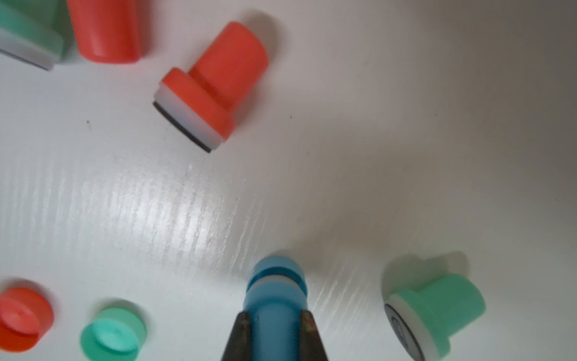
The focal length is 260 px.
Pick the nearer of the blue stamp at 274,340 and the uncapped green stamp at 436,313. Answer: the blue stamp
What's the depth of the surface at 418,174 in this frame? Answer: 111 millimetres
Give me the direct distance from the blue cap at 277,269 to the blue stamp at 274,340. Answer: 32 millimetres
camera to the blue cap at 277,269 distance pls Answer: 107 millimetres
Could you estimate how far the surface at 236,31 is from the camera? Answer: 79 millimetres
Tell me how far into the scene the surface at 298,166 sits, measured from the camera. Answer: 105 millimetres
